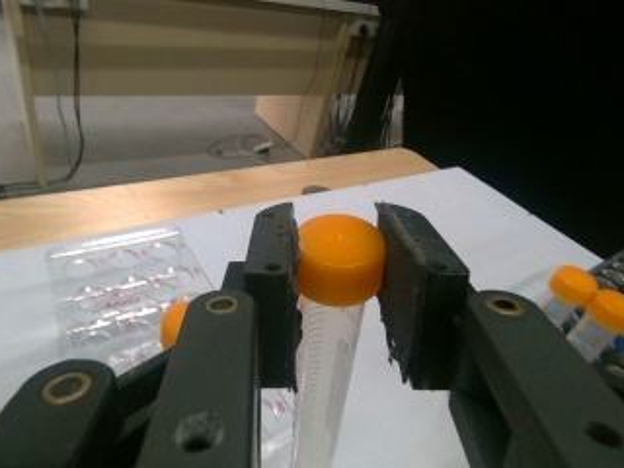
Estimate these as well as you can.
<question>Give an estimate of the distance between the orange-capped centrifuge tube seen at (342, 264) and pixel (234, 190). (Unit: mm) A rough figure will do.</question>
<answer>417 mm</answer>
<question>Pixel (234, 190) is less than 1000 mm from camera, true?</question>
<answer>yes</answer>
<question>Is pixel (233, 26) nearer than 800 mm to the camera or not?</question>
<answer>no</answer>
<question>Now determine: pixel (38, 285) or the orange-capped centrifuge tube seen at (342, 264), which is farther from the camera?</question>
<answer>pixel (38, 285)</answer>
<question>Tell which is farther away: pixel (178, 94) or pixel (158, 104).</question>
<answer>pixel (158, 104)</answer>
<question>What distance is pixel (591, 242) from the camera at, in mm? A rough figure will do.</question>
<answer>1059 mm</answer>
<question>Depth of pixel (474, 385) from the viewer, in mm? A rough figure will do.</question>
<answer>74 mm</answer>
